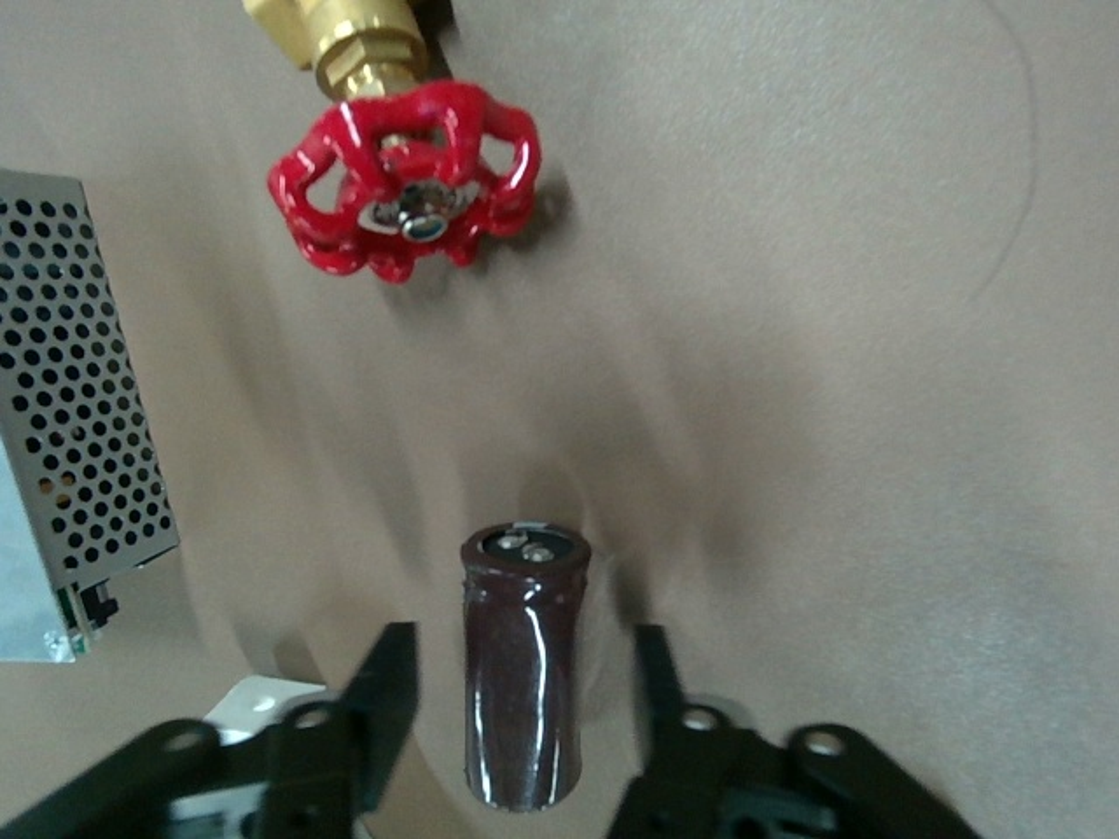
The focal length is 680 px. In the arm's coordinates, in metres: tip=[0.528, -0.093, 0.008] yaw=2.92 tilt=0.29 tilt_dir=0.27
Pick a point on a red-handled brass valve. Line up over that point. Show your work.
Red-handled brass valve: pixel (404, 184)
Where the gripper would land: (522, 683)
Offset right in the image ~ -0.008 m
Offset up in the image ~ 0.112 m
Image right, in the arm's axes = (cos(yaw), sin(yaw)) = (cos(2.92), sin(2.92)) = (-0.976, 0.220)
Image up, in the arm's axes = (-sin(yaw), cos(yaw)) = (-0.220, -0.976)
Move = offset right * image right + offset up * image up = -0.008 * (-0.976, 0.220) + 0.112 * (-0.220, -0.976) = (-0.017, -0.111) m
Goal = tip + move = (0.528, -0.093) + (-0.017, -0.111) = (0.511, -0.204) m
Distance to move = sqrt((-0.017)**2 + (-0.111)**2) = 0.112 m
Lined up to begin with (within 0.02 m)? 0.112 >= 0.02, so no
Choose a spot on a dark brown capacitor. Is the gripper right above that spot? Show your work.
Dark brown capacitor: pixel (521, 672)
Where the gripper would land: (522, 683)
Offset right in the image ~ 0.005 m
Offset up in the image ~ 0.011 m
Image right, in the arm's axes = (cos(yaw), sin(yaw)) = (cos(2.92), sin(2.92)) = (-0.976, 0.220)
Image up, in the arm's axes = (-sin(yaw), cos(yaw)) = (-0.220, -0.976)
Move = offset right * image right + offset up * image up = 0.005 * (-0.976, 0.220) + 0.011 * (-0.220, -0.976) = (-0.007, -0.010) m
Goal = tip + move = (0.528, -0.093) + (-0.007, -0.010) = (0.521, -0.103) m
Distance to move = sqrt((-0.007)**2 + (-0.010)**2) = 0.012 m
Lined up (within 0.02 m)? 0.012 < 0.02, so yes
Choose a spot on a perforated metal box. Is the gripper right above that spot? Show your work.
Perforated metal box: pixel (79, 474)
Where the gripper would land: (522, 683)
Offset right in the image ~ -0.119 m
Offset up in the image ~ 0.047 m
Image right, in the arm's axes = (cos(yaw), sin(yaw)) = (cos(2.92), sin(2.92)) = (-0.976, 0.220)
Image up, in the arm's axes = (-sin(yaw), cos(yaw)) = (-0.220, -0.976)
Move = offset right * image right + offset up * image up = -0.119 * (-0.976, 0.220) + 0.047 * (-0.220, -0.976) = (0.106, -0.072) m
Goal = tip + move = (0.528, -0.093) + (0.106, -0.072) = (0.634, -0.165) m
Distance to move = sqrt(0.106**2 + (-0.072)**2) = 0.128 m
Lined up (within 0.02 m)? 0.128 >= 0.02, so no
